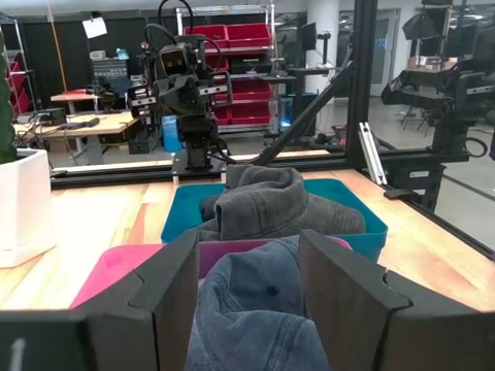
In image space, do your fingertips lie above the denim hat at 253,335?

Yes.

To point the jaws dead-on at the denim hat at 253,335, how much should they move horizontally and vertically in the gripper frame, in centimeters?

The sideways and vertical offset from the gripper's axis to the denim hat at 253,335 is 1.1 cm right and 11.1 cm down.

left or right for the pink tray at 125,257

For alignment with the pink tray at 125,257, the direction of travel is left.

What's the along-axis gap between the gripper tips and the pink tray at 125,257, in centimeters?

The fingertips would draw level with the pink tray at 125,257 after a forward move of 20.7 cm.

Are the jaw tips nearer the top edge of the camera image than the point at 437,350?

Yes.

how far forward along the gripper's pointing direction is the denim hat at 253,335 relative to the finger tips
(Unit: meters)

The forward offset of the denim hat at 253,335 from the gripper's fingertips along the gripper's pointing direction is 0.077 m.

